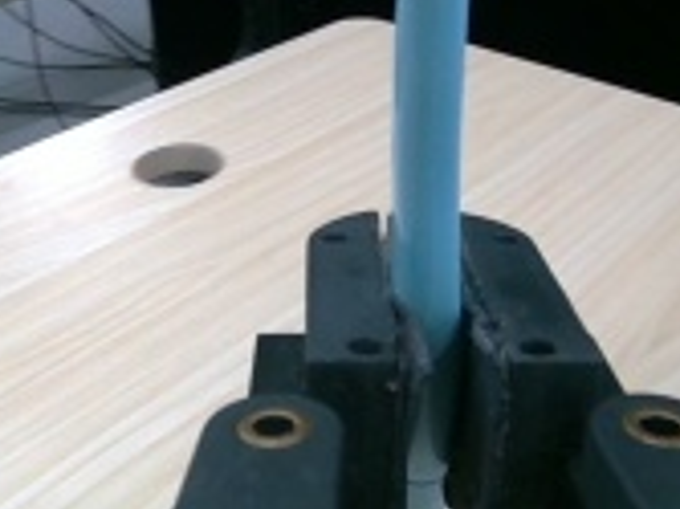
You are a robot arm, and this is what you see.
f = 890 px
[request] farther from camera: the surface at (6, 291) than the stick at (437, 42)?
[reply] yes
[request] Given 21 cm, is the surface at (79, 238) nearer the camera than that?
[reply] no
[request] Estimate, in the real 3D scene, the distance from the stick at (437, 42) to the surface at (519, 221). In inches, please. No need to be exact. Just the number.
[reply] 14
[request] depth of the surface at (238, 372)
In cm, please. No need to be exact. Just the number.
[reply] 35
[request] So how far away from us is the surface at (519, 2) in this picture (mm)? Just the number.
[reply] 1166
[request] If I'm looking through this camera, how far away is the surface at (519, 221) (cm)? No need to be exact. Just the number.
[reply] 44
